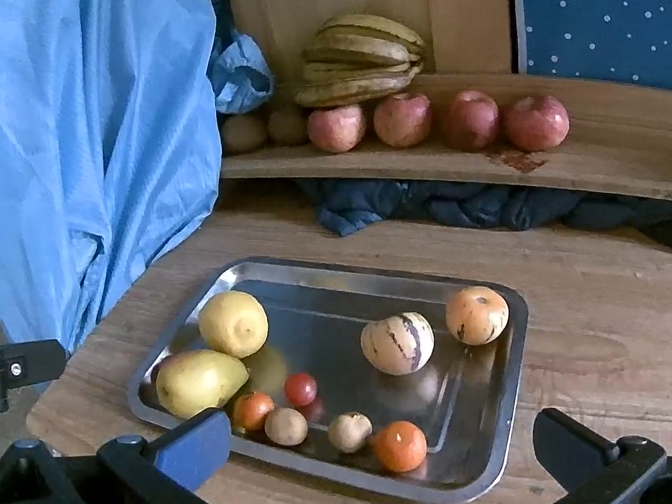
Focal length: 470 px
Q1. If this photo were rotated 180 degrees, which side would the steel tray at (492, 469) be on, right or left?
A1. left

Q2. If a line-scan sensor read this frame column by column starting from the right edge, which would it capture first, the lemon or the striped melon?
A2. the striped melon

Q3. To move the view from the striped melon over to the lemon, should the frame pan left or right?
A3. left

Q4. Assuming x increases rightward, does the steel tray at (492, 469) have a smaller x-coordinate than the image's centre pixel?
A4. no

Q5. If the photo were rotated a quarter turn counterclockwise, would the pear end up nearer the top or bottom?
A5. bottom

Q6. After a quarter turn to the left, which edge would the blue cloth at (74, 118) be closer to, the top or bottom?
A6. bottom

